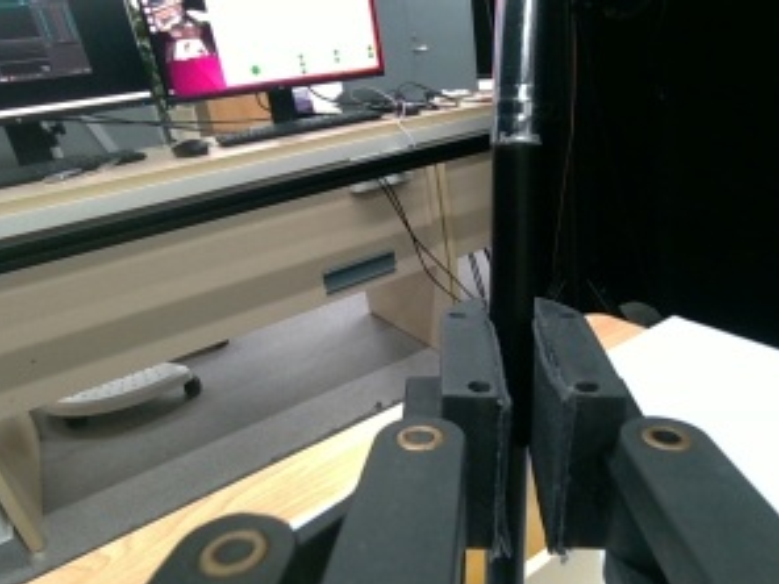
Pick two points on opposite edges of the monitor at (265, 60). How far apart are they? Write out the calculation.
Actual size ≈ 61.5 cm
Endpoints: (156, 60), (382, 60)
Apparent size = 382 - 156 = 226 px
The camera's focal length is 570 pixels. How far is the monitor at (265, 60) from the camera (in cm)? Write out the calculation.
Depth = focal length × actual size / apparent size = 570 × 61.5 / 226 = 155.1 cm
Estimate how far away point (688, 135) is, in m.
1.316
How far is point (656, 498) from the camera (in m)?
0.060
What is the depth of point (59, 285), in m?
1.163
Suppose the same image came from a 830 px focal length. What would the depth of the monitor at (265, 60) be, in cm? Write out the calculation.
Depth = focal length × actual size / apparent size = 830 × 61.5 / 226 = 225.9 cm
